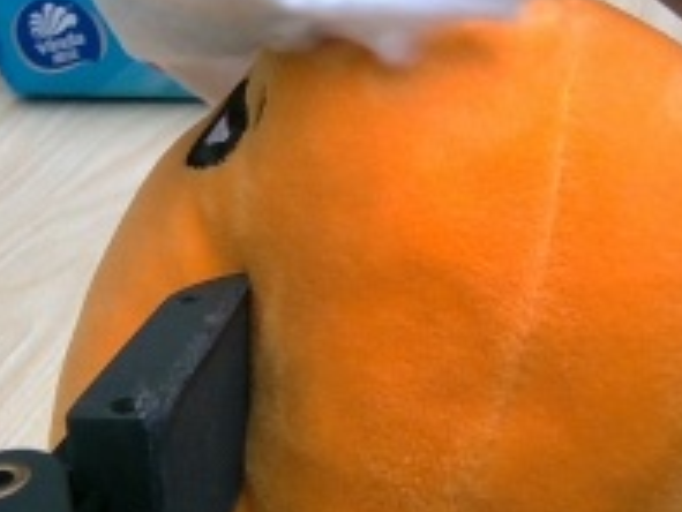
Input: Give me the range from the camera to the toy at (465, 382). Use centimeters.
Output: 7.6 centimeters
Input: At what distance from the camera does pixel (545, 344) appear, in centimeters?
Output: 7.5 centimeters
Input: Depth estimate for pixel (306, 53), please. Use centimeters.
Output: 8.9 centimeters
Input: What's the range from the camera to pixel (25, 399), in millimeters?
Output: 211 millimeters
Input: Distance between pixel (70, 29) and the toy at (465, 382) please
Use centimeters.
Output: 26.6 centimeters
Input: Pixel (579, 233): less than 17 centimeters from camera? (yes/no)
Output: Yes
